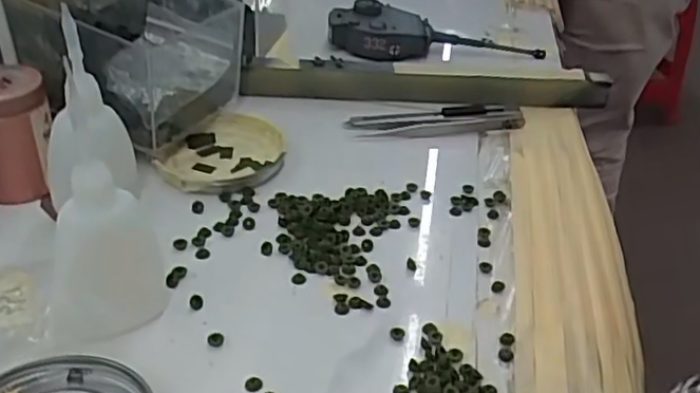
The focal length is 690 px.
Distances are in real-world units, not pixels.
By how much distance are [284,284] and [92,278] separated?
0.298 ft

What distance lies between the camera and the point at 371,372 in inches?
12.33

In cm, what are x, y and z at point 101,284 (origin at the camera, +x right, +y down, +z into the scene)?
(-10.9, 3.9, 31.4)

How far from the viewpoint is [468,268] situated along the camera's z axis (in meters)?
0.37

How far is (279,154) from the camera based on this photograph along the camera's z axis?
435 millimetres

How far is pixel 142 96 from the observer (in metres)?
0.41

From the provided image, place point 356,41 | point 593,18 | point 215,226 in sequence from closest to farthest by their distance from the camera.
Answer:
point 215,226, point 356,41, point 593,18

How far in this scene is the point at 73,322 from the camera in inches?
12.24

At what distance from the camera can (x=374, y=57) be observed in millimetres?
579

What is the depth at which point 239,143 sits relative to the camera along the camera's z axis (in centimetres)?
46.2

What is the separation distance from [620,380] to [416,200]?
0.524 ft

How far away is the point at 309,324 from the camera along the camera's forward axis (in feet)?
1.10

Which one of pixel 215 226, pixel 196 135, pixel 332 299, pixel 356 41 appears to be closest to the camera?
pixel 332 299

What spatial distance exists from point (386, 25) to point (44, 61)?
10.39 inches

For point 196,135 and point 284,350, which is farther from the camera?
point 196,135

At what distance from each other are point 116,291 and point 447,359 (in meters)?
0.15

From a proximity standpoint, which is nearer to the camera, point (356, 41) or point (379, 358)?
point (379, 358)

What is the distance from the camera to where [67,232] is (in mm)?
297

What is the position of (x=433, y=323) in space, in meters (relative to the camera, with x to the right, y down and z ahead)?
(0.041, 0.062, 0.333)

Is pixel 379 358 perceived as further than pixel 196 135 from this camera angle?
No

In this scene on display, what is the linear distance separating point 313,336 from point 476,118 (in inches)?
9.00

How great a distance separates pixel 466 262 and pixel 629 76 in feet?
2.85

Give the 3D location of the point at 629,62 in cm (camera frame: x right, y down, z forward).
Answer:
(46.9, -22.4, 110.9)
